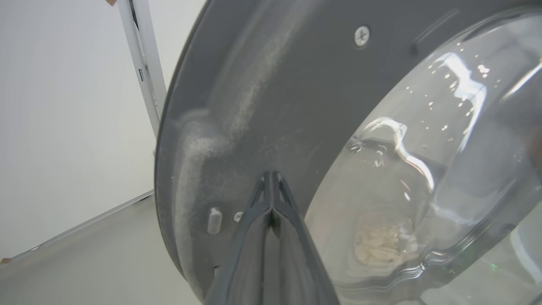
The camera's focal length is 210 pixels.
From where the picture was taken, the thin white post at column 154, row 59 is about 0.522 meters away.
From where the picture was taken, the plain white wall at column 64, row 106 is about 0.442 meters away.
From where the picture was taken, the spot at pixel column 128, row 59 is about 0.493 meters away.
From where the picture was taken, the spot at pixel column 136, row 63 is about 0.508 meters away.
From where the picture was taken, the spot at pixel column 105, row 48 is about 0.456 meters away.
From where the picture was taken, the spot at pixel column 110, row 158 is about 0.546 meters away.
